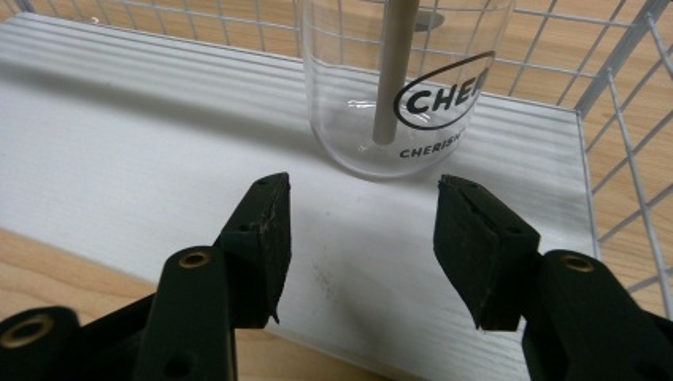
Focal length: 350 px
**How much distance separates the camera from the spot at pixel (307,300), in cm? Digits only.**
12.2

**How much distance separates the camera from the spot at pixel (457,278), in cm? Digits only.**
8.7

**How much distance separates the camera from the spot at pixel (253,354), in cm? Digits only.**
12.7

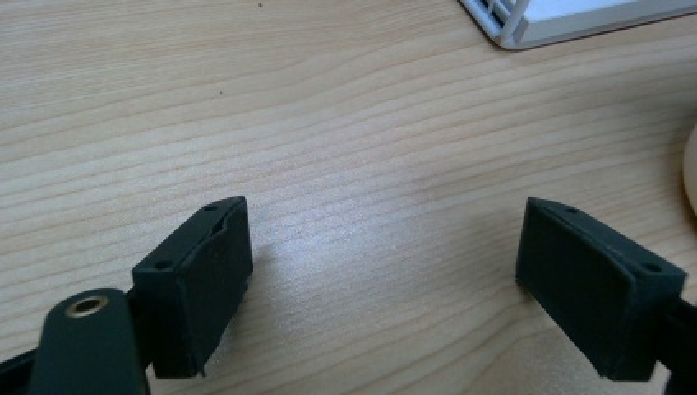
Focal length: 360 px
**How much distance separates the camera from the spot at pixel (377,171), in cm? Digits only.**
11.9

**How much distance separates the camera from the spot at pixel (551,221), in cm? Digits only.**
7.7

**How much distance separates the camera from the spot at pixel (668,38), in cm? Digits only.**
15.1

